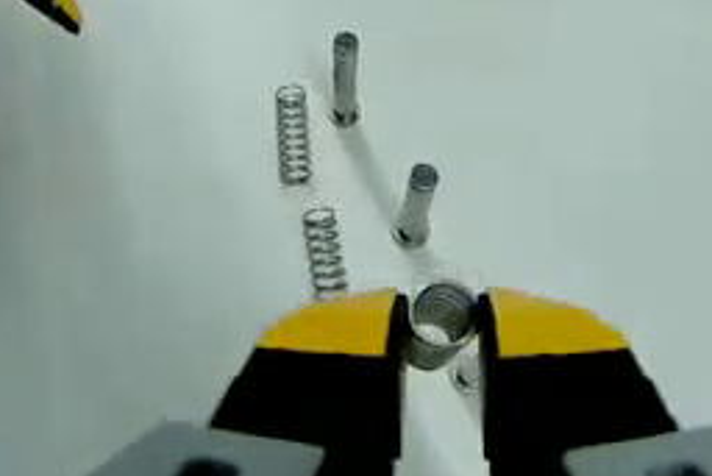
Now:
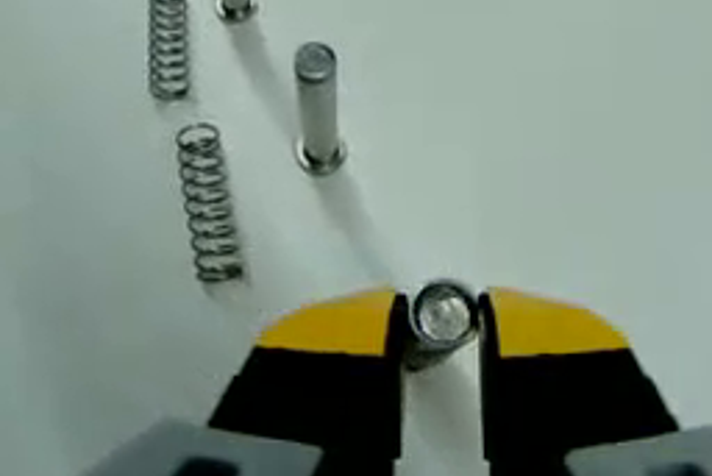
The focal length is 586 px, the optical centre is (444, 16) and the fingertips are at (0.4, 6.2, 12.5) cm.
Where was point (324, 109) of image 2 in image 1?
[422, 206]
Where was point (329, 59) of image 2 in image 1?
[434, 177]
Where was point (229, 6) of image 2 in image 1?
[340, 113]
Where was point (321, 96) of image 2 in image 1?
[423, 199]
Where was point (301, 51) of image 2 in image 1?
[414, 170]
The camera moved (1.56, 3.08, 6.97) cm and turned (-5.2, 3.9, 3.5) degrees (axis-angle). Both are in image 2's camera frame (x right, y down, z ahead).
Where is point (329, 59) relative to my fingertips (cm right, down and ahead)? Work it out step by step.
Same point in image 1: (434, 177)
Lens distortion: small
Without the rotation = (434, 177) rotated by (5.2, -3.9, -3.5) degrees = (403, 123)
Disparity in x = 403 - 329 = 74 px
Pixels from centre = 403 - 444 = -41 px
Depth = (focal length * move right - pixels from centre * move ahead) / disparity = (586 * 1.56 - (-41) * 6.97) / 74 = (914.16 - (-285.77)) / 74 = 1199.93 / 74 = 16.2 cm
Right of the camera = (x - centre x) * depth / focal length = (329 - 444) * 16.2 / 586 = -3.2 cm
Down from the camera = (y - centre y) * depth / focal length = (59 - 16) * 16.2 / 586 = 1.2 cm
Offset = (right, down, depth) - fingertips = (-3.2, 1.2, 16.2) - (0.4, 6.2, 12.5) = (-3.6, -5.0, 3.7) cm
Between the fingers? no
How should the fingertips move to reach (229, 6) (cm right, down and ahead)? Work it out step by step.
Same point in image 1: (340, 113)
Lens distortion: too large to triangulate
Estimated depth ~ 22.1 cm
Right of the camera ~ -8.5 cm
Down from the camera ~ -0.4 cm
Offset = (right, down, depth) - fingertips = (-8.5, -0.4, 22.1) - (0.4, 6.2, 12.5) = (-8.9, -6.6, 9.6) cm
Between the fingers? no
